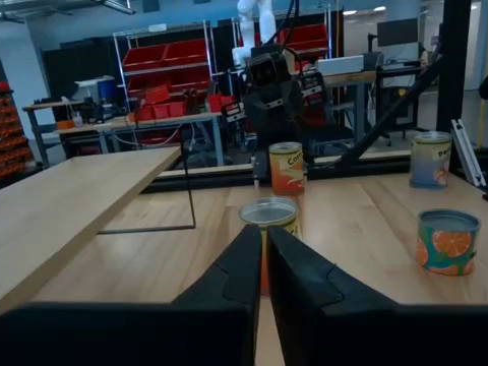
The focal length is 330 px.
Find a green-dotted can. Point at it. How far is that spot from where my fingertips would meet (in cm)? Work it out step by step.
Where the fingertips would meet: at (269, 244), depth ~ 11.0 cm
Green-dotted can: at (447, 230), depth ~ 37.3 cm
Forward = object depth - fingertip depth = 37.3 - 11.0 = 26.3 cm
Right of the fingertips ~ 22.8 cm
Down from the fingertips ~ 3.1 cm
Straight-line distance = sqrt(forward**2 + right**2 + down**2) = sqrt(26.3**2 + 22.8**2 + 3.1**2) = 34.9 cm
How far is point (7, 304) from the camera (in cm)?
18.4
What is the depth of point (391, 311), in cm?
3.9
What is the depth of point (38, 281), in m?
0.209
